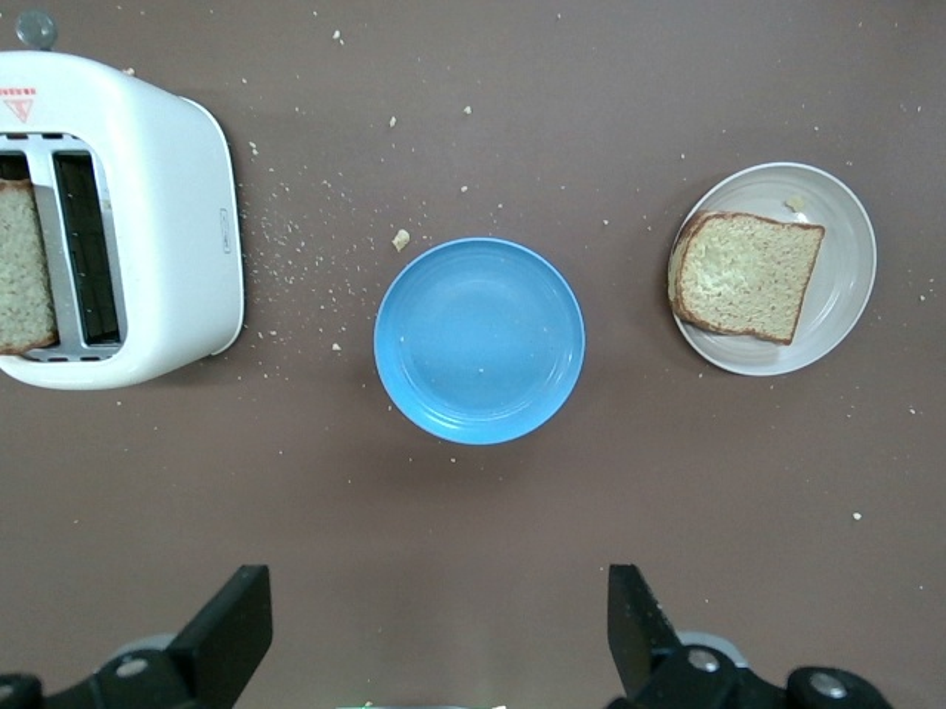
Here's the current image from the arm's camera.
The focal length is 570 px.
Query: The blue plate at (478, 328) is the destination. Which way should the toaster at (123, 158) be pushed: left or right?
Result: Right
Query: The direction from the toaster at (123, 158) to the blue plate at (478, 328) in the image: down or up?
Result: Down
